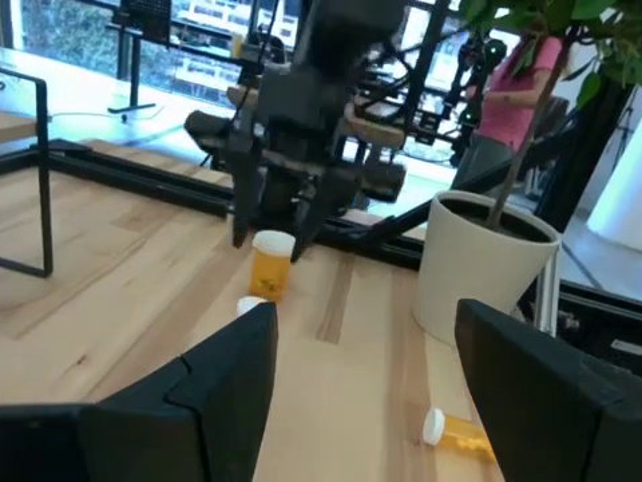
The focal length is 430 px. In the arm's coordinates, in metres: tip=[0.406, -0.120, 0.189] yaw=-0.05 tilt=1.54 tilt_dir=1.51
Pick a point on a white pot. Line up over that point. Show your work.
White pot: at (480, 265)
Spot straight below the gripper: below the picture
Error right in the picture ≈ 0.164 m
Error up in the picture ≈ 0.289 m
Picture right, in the arm's axes = (cos(yaw), sin(yaw)) = (cos(-0.05), sin(-0.05)) = (0.999, -0.050)
Picture up, in the arm's axes = (-sin(yaw), cos(yaw)) = (0.050, 0.999)
Move = error right × picture right + error up × picture up = 0.164 × (0.999, -0.050) + 0.289 × (0.050, 0.999) = (0.178, 0.281) m
Target = tip + move = (0.406, -0.120) + (0.178, 0.281) = (0.584, 0.161) m
Distance to move = √(0.178² + 0.281²) = 0.333 m
Lined up before moving (within 0.02 m)? 0.333 ≥ 0.02, so no
